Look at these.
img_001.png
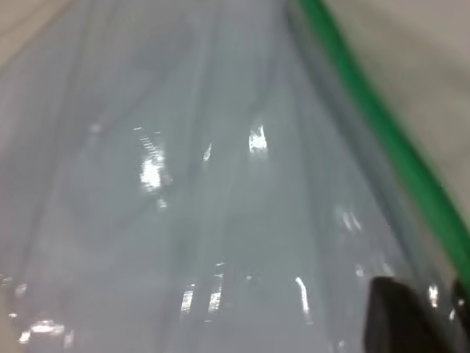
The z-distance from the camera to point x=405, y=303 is 10.8 centimeters.
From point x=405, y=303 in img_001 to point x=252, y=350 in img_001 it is 10.0 centimeters.
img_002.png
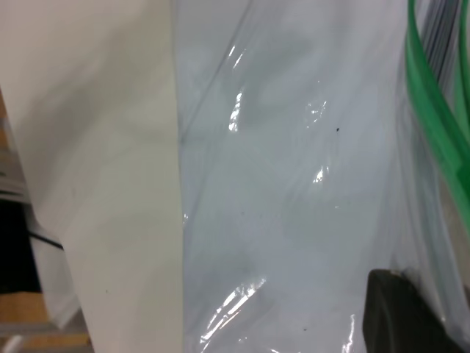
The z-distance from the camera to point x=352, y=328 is 18.5 centimeters.
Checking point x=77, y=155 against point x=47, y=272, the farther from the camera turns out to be point x=47, y=272.
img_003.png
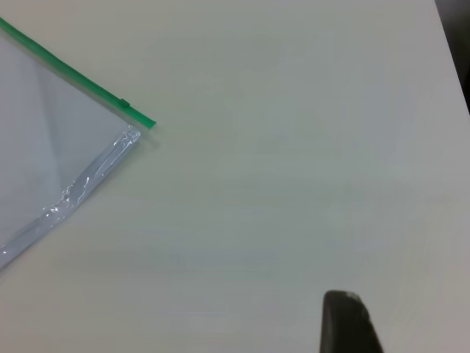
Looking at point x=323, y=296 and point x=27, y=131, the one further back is point x=27, y=131.
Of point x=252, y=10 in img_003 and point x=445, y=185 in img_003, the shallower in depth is point x=445, y=185 in img_003.
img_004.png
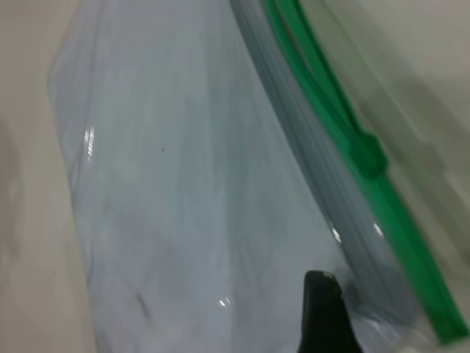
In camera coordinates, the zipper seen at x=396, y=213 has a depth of 14.1 centimeters.
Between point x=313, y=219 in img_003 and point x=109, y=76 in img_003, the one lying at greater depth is point x=109, y=76 in img_003.
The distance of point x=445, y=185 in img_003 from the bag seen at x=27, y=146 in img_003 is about 44.3 centimeters.
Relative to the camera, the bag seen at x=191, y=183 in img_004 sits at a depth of 22.9 centimeters.
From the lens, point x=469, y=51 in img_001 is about 20.3 centimeters away.
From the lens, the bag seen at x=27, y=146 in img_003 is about 56.5 centimeters away.
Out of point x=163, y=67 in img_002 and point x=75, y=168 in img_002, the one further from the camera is point x=75, y=168 in img_002.
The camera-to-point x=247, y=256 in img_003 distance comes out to 50.4 centimeters.
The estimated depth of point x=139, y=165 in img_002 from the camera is 34.3 centimeters.
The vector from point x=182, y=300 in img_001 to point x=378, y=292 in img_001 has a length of 11.8 centimeters.
